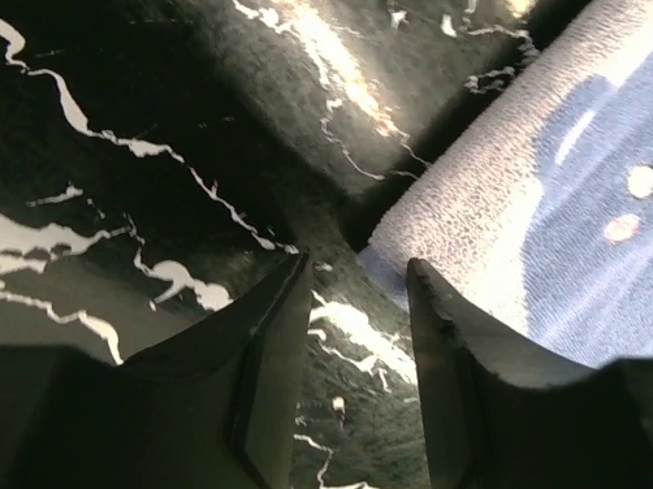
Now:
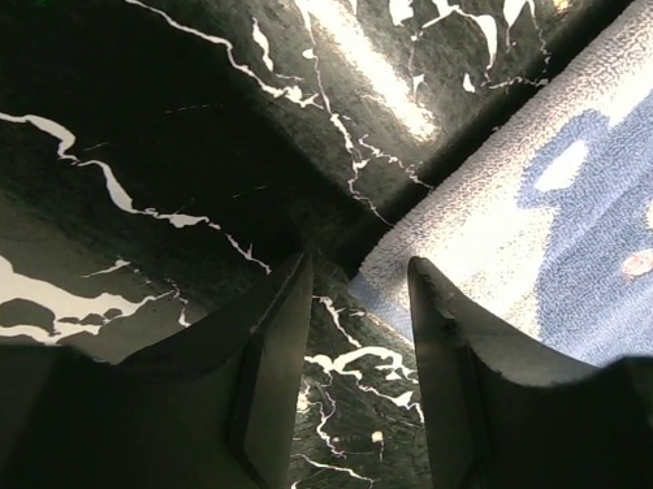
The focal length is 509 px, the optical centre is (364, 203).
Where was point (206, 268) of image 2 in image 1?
[166, 204]
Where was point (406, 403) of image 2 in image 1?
[369, 369]
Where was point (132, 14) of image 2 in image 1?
out of view
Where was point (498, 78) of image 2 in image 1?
[479, 24]
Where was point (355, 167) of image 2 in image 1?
[329, 105]
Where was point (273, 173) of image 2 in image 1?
[243, 104]
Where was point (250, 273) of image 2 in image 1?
[214, 214]
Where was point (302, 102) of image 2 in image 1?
[277, 27]
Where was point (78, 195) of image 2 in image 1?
[27, 109]
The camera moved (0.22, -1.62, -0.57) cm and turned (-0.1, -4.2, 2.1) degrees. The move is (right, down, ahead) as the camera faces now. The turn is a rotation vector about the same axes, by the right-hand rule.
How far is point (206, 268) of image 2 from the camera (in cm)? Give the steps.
In image 1: (166, 204)
Lens distortion: small
Corrected for the turn = (166, 204) rotated by (0.1, 4.2, -2.1) degrees = (208, 209)
Disparity in y = 209 - 268 = -59 px
Pixels from centre = 209 - 203 = 6 px
Depth = (focal length × move down - pixels from centre × move ahead) / disparity = (509 × (-1.62) - 6 × (-0.57)) / (-59) = (-824.58 - (-3.42)) / (-59) = -821.16 / (-59) = 13.9 cm
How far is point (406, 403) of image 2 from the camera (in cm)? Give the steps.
In image 1: (369, 369)
Lens distortion: small
Corrected for the turn = (369, 369) rotated by (0.1, 4.2, -2.1) degrees = (412, 368)
Disparity in y = 368 - 403 = -35 px
Pixels from centre = 368 - 203 = 165 px
Depth = (focal length × move down - pixels from centre × move ahead) / disparity = (509 × (-1.62) - 165 × (-0.57)) / (-35) = (-824.58 - (-94.05)) / (-35) = -730.53 / (-35) = 20.9 cm
